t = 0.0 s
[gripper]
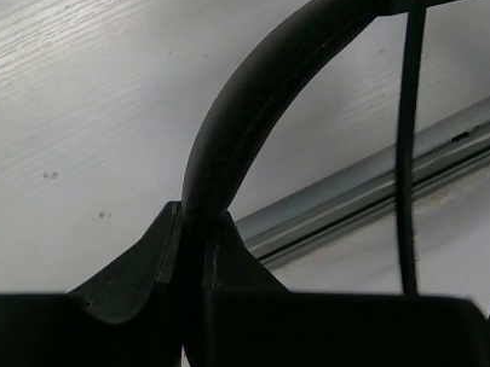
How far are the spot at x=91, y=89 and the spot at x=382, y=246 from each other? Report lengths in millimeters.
222 mm

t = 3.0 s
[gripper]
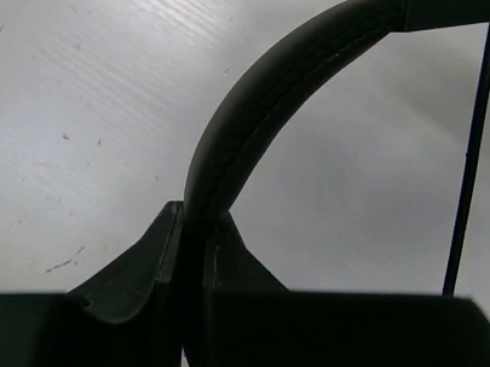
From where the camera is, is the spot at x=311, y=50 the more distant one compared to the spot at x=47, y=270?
No

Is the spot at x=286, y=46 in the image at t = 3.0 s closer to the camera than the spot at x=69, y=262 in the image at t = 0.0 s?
Yes

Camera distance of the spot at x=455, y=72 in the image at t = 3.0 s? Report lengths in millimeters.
344 mm

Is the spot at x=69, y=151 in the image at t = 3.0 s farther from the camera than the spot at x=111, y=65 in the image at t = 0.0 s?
Yes

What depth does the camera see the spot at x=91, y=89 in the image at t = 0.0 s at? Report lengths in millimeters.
274 mm

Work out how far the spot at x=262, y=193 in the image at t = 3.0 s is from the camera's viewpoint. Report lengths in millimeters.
368 mm

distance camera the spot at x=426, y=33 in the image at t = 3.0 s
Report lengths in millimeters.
336 mm

